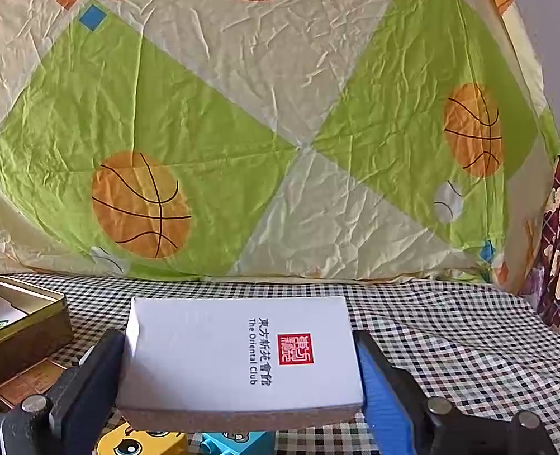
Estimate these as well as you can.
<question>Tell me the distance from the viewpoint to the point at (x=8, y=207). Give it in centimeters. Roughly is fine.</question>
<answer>46 centimeters, roughly.</answer>
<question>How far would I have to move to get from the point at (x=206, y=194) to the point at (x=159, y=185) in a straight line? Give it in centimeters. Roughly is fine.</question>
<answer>That's roughly 7 centimeters.</answer>
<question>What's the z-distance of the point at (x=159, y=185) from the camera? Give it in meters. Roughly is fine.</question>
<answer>I'd say 0.47 meters.</answer>
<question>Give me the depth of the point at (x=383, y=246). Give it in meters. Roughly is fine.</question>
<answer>Somewhere near 0.52 meters.</answer>
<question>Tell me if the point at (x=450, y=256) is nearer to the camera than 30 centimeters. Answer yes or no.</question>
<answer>no</answer>
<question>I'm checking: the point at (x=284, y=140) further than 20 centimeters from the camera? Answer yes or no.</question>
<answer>yes</answer>
